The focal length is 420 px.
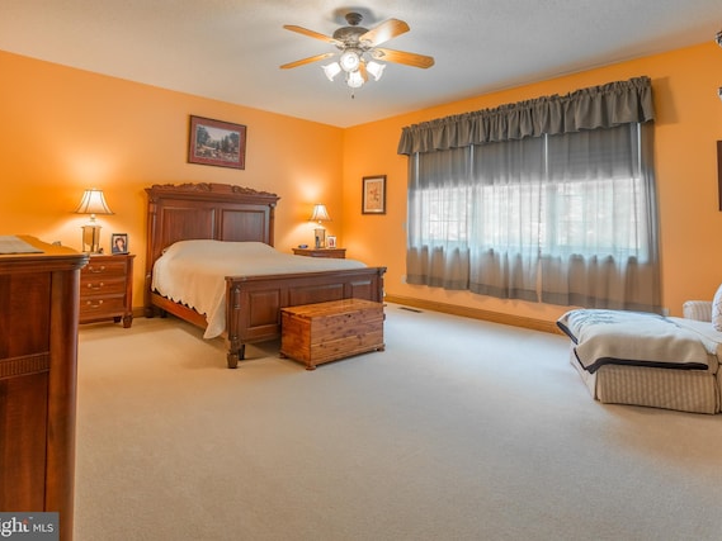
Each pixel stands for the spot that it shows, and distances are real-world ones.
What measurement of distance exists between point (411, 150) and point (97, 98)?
3.68 metres

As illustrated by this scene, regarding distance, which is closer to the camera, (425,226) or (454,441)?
(454,441)

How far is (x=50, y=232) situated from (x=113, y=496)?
3735 mm

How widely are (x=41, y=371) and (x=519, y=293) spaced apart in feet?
14.3

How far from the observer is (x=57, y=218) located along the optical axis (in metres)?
4.44

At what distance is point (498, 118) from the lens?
4.68 metres

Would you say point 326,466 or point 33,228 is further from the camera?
point 33,228

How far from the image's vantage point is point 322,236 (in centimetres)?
645

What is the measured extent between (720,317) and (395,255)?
158 inches

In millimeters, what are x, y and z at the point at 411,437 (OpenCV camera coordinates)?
(263, 858, 2132)

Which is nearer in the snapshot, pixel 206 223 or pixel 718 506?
pixel 718 506

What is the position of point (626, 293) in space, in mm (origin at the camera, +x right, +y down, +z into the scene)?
(2506, 215, 3848)

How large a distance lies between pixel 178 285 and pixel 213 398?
1.86 meters

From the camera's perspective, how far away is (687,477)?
1.75 meters

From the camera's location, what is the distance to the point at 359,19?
324cm

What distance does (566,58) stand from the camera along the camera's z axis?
384 centimetres

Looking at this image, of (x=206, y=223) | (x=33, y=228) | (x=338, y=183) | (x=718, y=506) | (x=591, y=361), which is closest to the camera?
(x=718, y=506)

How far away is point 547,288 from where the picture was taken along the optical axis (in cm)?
437

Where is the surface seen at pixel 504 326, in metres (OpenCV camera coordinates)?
(1.63, 0.63, 4.68)

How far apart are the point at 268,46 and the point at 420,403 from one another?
3.35 m

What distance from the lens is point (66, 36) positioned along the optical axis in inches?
147

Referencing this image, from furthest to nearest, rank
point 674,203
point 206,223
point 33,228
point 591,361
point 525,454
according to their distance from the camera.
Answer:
point 206,223
point 33,228
point 674,203
point 591,361
point 525,454

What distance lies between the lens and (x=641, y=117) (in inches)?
144
